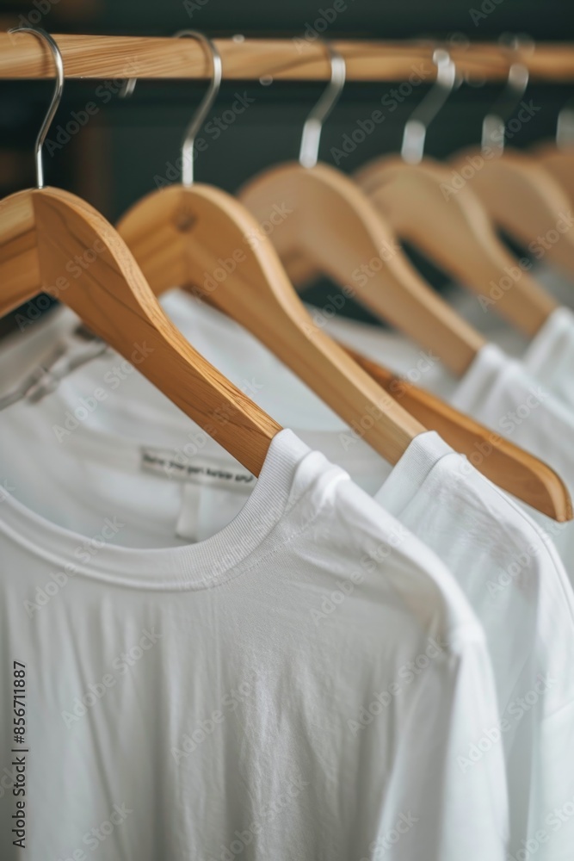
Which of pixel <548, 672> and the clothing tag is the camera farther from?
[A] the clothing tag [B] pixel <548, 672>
A
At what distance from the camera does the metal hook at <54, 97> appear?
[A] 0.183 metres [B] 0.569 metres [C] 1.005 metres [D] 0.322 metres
B
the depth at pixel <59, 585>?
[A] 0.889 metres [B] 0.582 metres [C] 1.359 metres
B
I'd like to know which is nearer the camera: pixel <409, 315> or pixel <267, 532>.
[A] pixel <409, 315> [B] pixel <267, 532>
B
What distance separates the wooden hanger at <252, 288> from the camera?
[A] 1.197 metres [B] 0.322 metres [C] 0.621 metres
C
